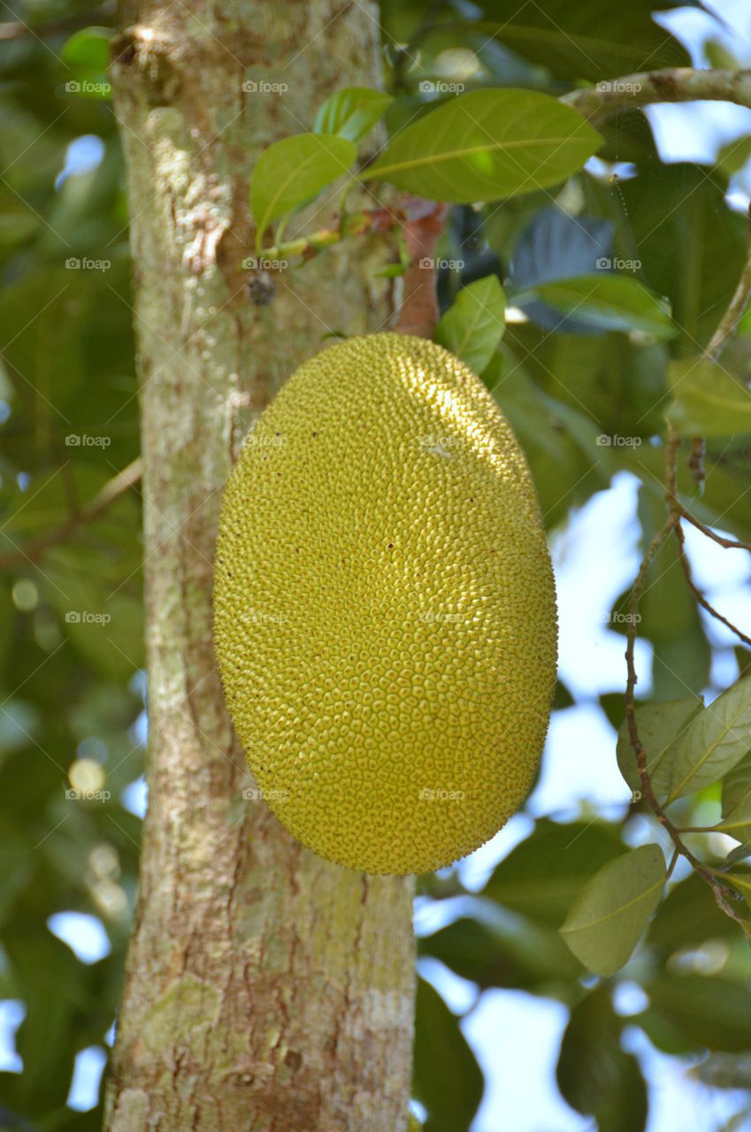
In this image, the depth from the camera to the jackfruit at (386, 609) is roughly 34.1 inches.
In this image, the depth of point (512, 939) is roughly 51.2 inches.
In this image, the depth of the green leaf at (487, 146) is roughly 38.6 inches.
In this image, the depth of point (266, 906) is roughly 37.5 inches.
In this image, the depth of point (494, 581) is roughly 34.7 inches.
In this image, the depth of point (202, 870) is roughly 37.9 inches.
